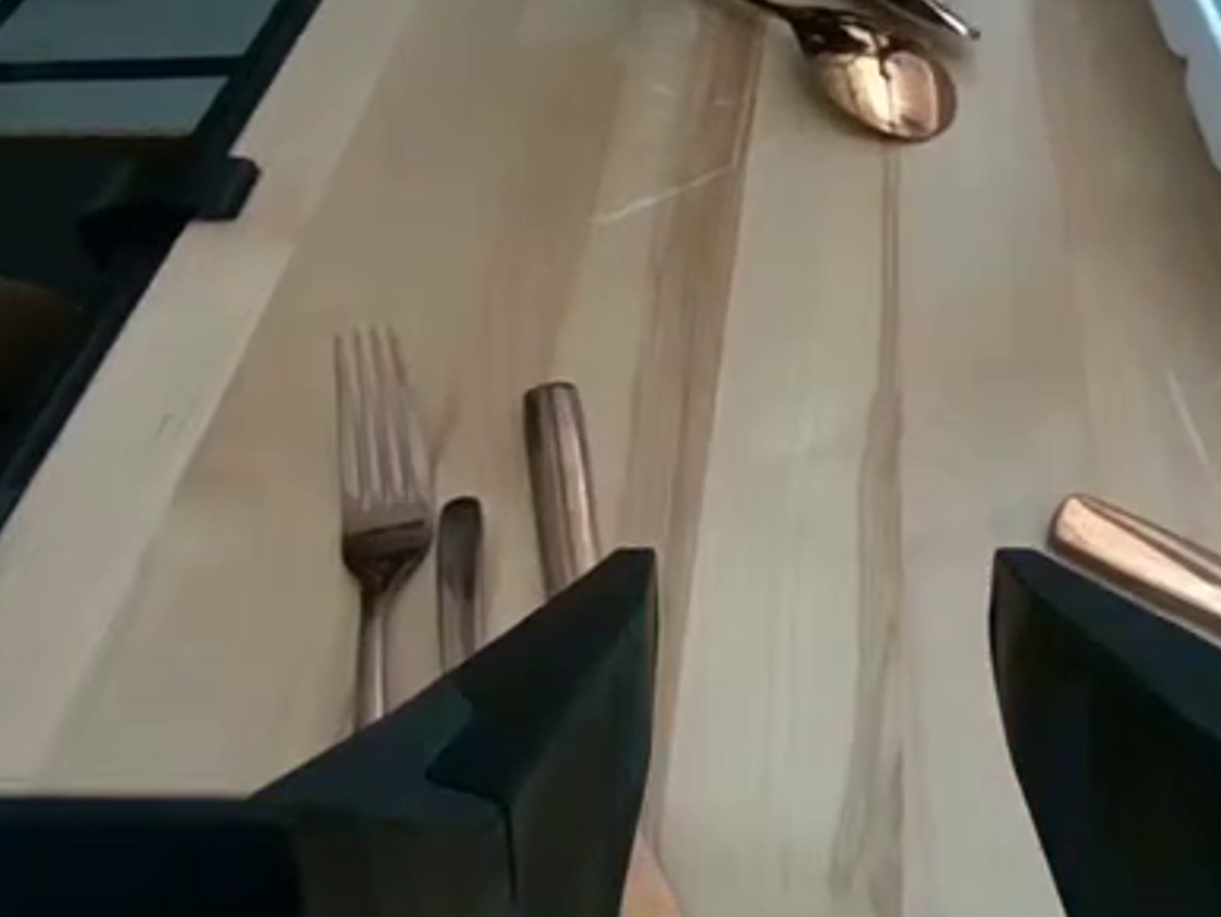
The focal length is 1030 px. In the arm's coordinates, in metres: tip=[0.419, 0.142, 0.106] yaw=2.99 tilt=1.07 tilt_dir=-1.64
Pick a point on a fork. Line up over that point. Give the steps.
Fork: at (387, 466)
Where the gripper would land: (884, 878)
Offset right in the image ≈ -0.116 m
Offset up in the image ≈ 0.101 m
Image right, in the arm's axes = (cos(yaw), sin(yaw)) = (cos(2.99), sin(2.99)) = (-0.989, 0.151)
Image up, in the arm's axes = (-sin(yaw), cos(yaw)) = (-0.151, -0.989)
Move = offset right · image right + offset up · image up = -0.116 · (-0.989, 0.151) + 0.101 · (-0.151, -0.989) = (0.099, -0.117) m
Target = tip + move = (0.419, 0.142) + (0.099, -0.117) = (0.518, 0.025) m
Length of the move = √(0.099² + (-0.117)²) = 0.153 m
Lined up already (within 0.02 m)? 0.153 ≥ 0.02, so no
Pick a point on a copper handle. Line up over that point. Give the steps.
Copper handle: at (1187, 580)
Where the gripper would land: (884, 878)
Offset right in the image ≈ 0.071 m
Offset up in the image ≈ 0.058 m
Image right, in the arm's axes = (cos(yaw), sin(yaw)) = (cos(2.99), sin(2.99)) = (-0.989, 0.151)
Image up, in the arm's axes = (-sin(yaw), cos(yaw)) = (-0.151, -0.989)
Move = offset right · image right + offset up · image up = 0.071 · (-0.989, 0.151) + 0.058 · (-0.151, -0.989) = (-0.079, -0.047) m
Target = tip + move = (0.419, 0.142) + (-0.079, -0.047) = (0.340, 0.095) m
Length of the move = √((-0.079)² + (-0.047)²) = 0.092 m
Lined up already (within 0.02 m)? 0.092 ≥ 0.02, so no
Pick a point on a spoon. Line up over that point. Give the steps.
Spoon: at (887, 83)
Where the gripper would land: (884, 878)
Offset right in the image ≈ 0.024 m
Offset up in the image ≈ 0.238 m
Image right, in the arm's axes = (cos(yaw), sin(yaw)) = (cos(2.99), sin(2.99)) = (-0.989, 0.151)
Image up, in the arm's axes = (-sin(yaw), cos(yaw)) = (-0.151, -0.989)
Move = offset right · image right + offset up · image up = 0.024 · (-0.989, 0.151) + 0.238 · (-0.151, -0.989) = (-0.060, -0.232) m
Target = tip + move = (0.419, 0.142) + (-0.060, -0.232) = (0.359, -0.090) m
Length of the move = √((-0.060)² + (-0.232)²) = 0.240 m
Lined up already (within 0.02 m)? 0.240 ≥ 0.02, so no
